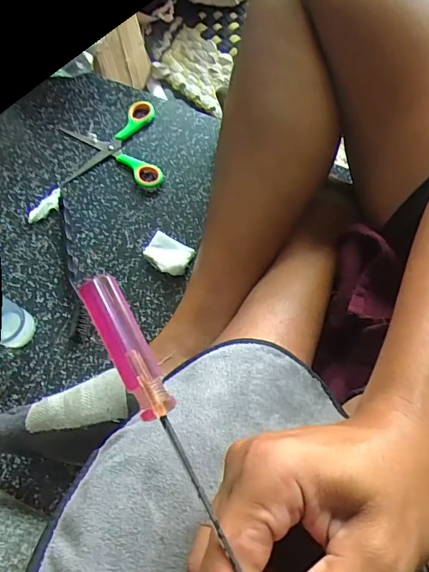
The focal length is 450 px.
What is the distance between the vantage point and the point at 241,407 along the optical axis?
0.303 meters

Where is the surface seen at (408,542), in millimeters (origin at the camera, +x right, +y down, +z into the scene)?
(71, 94, 165)

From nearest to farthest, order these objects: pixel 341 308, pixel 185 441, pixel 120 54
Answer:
pixel 185 441
pixel 341 308
pixel 120 54

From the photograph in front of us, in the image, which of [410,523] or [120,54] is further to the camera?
[120,54]

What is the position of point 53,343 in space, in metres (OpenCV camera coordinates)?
(-0.178, 0.064, 0.500)

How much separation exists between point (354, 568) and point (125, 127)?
531 millimetres

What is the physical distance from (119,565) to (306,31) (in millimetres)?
419

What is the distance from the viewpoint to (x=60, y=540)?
24.2 cm

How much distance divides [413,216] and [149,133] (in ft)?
1.116

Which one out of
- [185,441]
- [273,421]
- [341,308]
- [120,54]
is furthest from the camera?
[120,54]

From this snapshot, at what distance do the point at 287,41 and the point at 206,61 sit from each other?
0.450 m

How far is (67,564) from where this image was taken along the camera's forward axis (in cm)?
22.7

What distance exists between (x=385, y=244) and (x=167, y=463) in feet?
0.977

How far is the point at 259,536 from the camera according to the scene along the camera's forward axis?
16.5cm

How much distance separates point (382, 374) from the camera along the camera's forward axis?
0.239m

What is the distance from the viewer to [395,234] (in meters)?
0.433

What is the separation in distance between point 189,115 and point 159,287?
0.233 meters

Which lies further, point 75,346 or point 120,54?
point 120,54

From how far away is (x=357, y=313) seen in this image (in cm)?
44.4

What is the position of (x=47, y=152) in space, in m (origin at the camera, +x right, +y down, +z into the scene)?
(-0.210, -0.169, 0.568)

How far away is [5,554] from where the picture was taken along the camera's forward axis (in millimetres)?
340

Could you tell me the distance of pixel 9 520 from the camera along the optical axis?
0.402 m

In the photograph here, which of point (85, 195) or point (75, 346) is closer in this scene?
point (75, 346)
